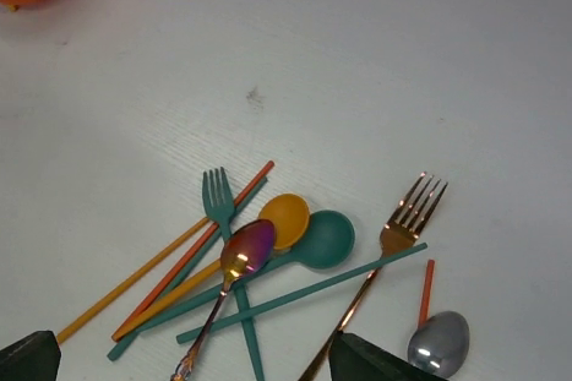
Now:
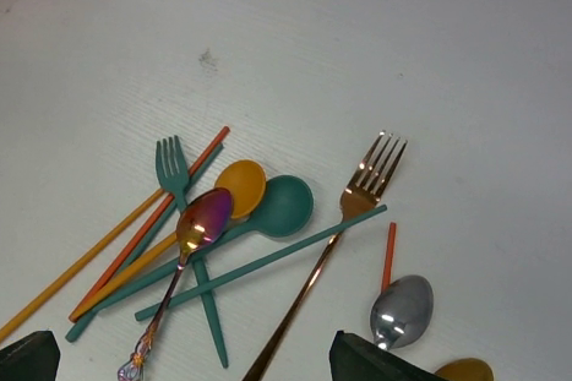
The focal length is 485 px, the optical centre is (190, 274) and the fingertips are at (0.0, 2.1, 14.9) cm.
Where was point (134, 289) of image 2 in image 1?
[176, 313]
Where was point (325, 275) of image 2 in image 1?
[363, 308]
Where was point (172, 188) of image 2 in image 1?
[217, 217]
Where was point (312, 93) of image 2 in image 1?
[356, 133]
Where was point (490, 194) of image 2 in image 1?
[527, 237]
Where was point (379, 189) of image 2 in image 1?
[418, 227]
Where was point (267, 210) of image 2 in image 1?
[309, 242]
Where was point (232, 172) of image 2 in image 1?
[275, 204]
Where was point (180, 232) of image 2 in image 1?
[224, 259]
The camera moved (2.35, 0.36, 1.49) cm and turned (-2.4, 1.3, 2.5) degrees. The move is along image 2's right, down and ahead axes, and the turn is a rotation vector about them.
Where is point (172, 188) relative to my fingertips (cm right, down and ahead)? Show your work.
In image 1: (217, 217)
Lens distortion: small
Corrected for the turn = (217, 217) rotated by (2.4, -1.3, -2.5) degrees = (203, 195)
Parallax in x = 203 - 172 = 31 px
Pixels from centre = 203 - 190 = 13 px
Depth = (focal length * move right - pixels from centre * move ahead) / parallax = (485 * 2.35 - 13 * 1.49) / 31 = (1139.75 - 19.37) / 31 = 1120.38 / 31 = 36.1 cm
Right of the camera = (x - centre x) * depth / focal length = (172 - 190) * 36.1 / 485 = -1.3 cm
Down from the camera = (y - centre y) * depth / focal length = (188 - 274) * 36.1 / 485 = -6.4 cm
From the fingertips = (right, down, depth) - fingertips = (-1.3, -6.4, 36.1) - (0.0, 2.1, 14.9) = (-1.3, -8.5, 21.2) cm
Between the fingers? no
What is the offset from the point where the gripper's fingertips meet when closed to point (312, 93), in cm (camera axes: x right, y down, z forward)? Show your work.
In image 1: (356, 133)
Lens distortion: small
Corrected for the turn = (356, 133) rotated by (2.4, -1.3, -2.5) degrees = (339, 105)
Parallax in x = 339 - 312 = 27 px
Pixels from centre = 339 - 190 = 149 px
Depth = (focal length * move right - pixels from centre * move ahead) / parallax = (485 * 2.35 - 149 * 1.49) / 27 = (1139.75 - 222.01) / 27 = 917.74 / 27 = 34.0 cm
Right of the camera ~ 8.7 cm
Down from the camera ~ -12.8 cm
From the fingertips = (right, down, depth) - fingertips = (8.7, -12.8, 34.0) - (0.0, 2.1, 14.9) = (8.7, -14.9, 19.1) cm
Between the fingers? no
